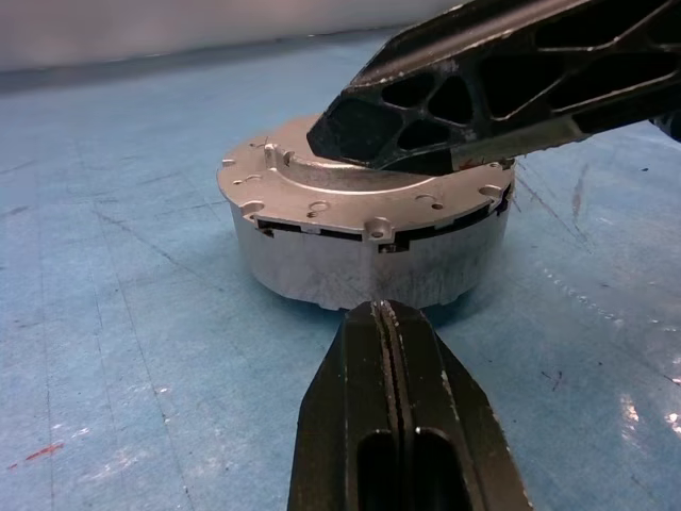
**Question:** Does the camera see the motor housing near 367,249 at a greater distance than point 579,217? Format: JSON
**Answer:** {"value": false}

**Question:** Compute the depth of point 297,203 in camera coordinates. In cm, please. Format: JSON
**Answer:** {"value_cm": 11.2}

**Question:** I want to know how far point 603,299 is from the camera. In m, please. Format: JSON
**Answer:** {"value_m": 0.134}

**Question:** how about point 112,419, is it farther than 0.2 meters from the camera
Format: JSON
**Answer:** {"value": false}

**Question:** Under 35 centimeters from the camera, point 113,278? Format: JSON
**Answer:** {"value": true}

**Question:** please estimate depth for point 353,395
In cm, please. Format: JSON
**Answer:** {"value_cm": 6.6}

